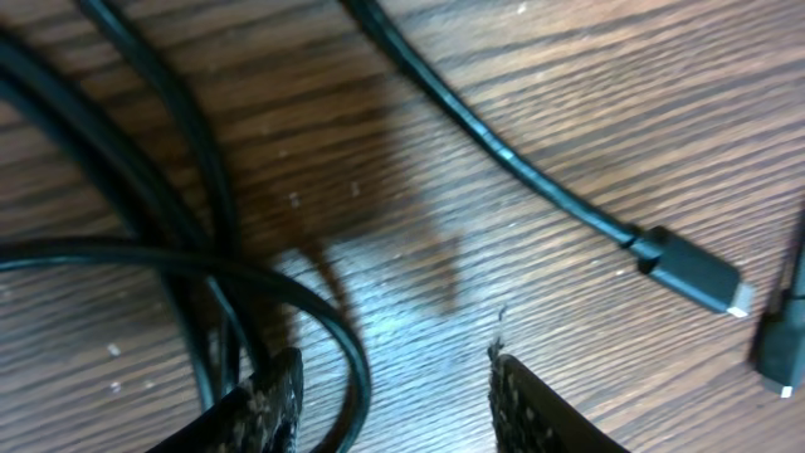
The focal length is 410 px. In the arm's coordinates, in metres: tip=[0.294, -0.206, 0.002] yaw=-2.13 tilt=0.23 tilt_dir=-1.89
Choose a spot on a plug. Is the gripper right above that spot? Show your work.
Plug: pixel (674, 262)
Going straight down, the gripper lands at: (389, 337)
Error right in the image ≈ 0.065 m
Error up in the image ≈ 0.024 m
Image right, in the arm's axes = (cos(yaw), sin(yaw)) = (cos(-2.13), sin(-2.13)) = (-0.531, -0.848)
Image up, in the arm's axes = (-sin(yaw), cos(yaw)) = (0.848, -0.531)
Move = error right * image right + error up * image up = 0.065 * (-0.531, -0.848) + 0.024 * (0.848, -0.531) = (-0.014, -0.068) m
Target = tip + move = (0.294, -0.206) + (-0.014, -0.068) = (0.280, -0.274) m
Distance to move = sqrt((-0.014)^2 + (-0.068)^2) = 0.069 m
Lined up (within 0.02 m)? 0.069 >= 0.02, so no
